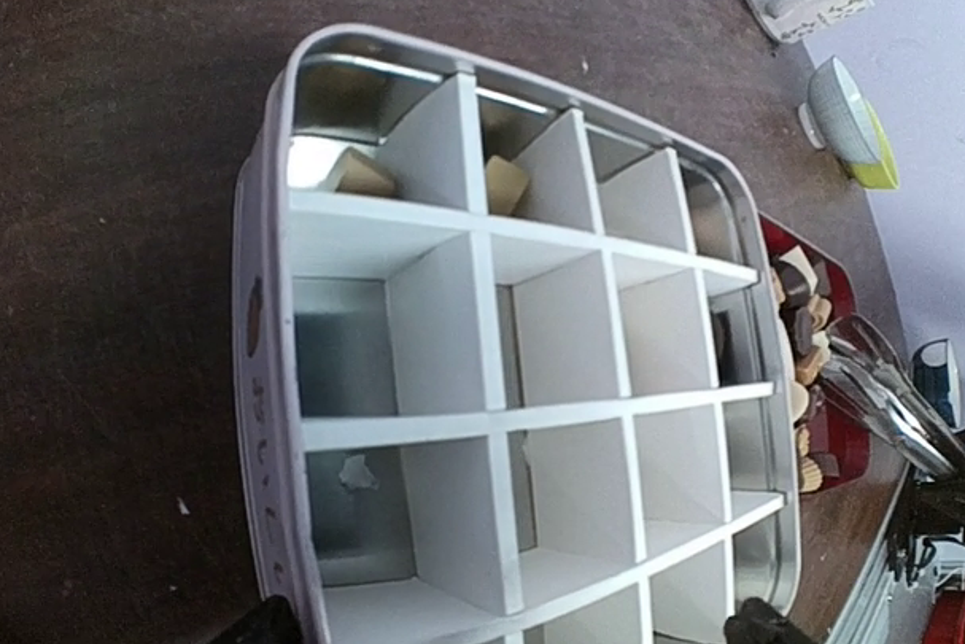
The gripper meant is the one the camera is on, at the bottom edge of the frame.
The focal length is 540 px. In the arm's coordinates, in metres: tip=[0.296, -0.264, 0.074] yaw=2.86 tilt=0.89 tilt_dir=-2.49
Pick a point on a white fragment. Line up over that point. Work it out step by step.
White fragment: at (356, 477)
Spot straight below the gripper: (472, 618)
Error right in the image ≈ -0.011 m
Error up in the image ≈ 0.030 m
Image right, in the arm's axes = (cos(yaw), sin(yaw)) = (cos(2.86), sin(2.86)) = (-0.961, 0.278)
Image up, in the arm's axes = (-sin(yaw), cos(yaw)) = (-0.278, -0.961)
Move = error right * image right + error up * image up = -0.011 * (-0.961, 0.278) + 0.030 * (-0.278, -0.961) = (0.002, -0.032) m
Goal = tip + move = (0.296, -0.264) + (0.002, -0.032) = (0.298, -0.296) m
Distance to move = sqrt(0.002^2 + (-0.032)^2) = 0.032 m
Lined up to begin with (within 0.02 m)? 0.032 >= 0.02, so no
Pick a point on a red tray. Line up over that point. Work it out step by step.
Red tray: at (837, 436)
Spot straight below the gripper: (472, 618)
Error right in the image ≈ 0.352 m
Error up in the image ≈ 0.058 m
Image right, in the arm's axes = (cos(yaw), sin(yaw)) = (cos(2.86), sin(2.86)) = (-0.961, 0.278)
Image up, in the arm's axes = (-sin(yaw), cos(yaw)) = (-0.278, -0.961)
Move = error right * image right + error up * image up = 0.352 * (-0.961, 0.278) + 0.058 * (-0.278, -0.961) = (-0.354, 0.042) m
Goal = tip + move = (0.296, -0.264) + (-0.354, 0.042) = (-0.058, -0.222) m
Distance to move = sqrt((-0.354)^2 + 0.042^2) = 0.356 m
Lined up to begin with (within 0.02 m)? 0.356 >= 0.02, so no
